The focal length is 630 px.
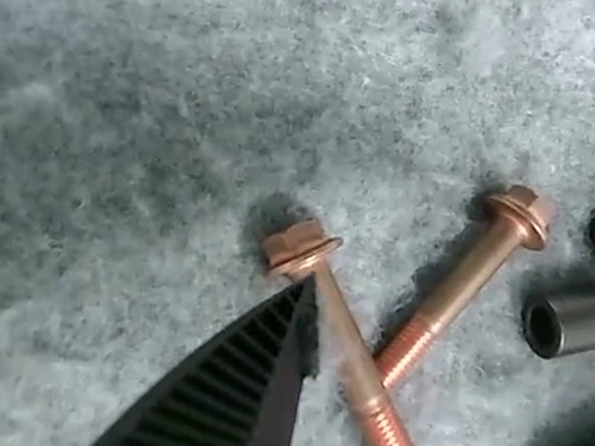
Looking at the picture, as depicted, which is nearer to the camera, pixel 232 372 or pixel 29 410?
pixel 232 372

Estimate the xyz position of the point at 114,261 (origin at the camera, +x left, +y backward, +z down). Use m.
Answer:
(0.042, -0.148, 0.009)

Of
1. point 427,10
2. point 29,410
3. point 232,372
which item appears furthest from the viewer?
point 427,10

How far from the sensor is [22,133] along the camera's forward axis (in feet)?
0.47

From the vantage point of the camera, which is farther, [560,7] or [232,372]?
[560,7]

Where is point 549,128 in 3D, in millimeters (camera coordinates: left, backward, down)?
(-74, -179, -28)

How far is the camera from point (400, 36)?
169mm

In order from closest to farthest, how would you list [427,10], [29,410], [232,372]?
[232,372]
[29,410]
[427,10]

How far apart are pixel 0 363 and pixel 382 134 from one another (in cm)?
10.4

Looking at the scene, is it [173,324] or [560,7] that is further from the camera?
[560,7]

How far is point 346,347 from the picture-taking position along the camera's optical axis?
15.8 centimetres

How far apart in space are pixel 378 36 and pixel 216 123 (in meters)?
0.05

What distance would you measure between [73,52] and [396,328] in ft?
0.34

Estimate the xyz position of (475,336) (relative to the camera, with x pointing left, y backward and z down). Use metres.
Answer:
(-0.049, -0.171, 0.031)

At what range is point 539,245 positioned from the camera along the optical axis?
16.5 cm

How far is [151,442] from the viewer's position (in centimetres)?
8.9

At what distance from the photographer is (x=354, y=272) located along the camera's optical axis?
0.16m

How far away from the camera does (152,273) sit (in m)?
0.15

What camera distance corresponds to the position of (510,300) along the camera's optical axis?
173mm

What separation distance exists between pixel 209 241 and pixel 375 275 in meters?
0.04

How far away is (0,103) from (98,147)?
0.02 m

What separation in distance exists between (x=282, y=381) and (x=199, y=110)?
0.07m

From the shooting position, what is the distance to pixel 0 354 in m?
0.14
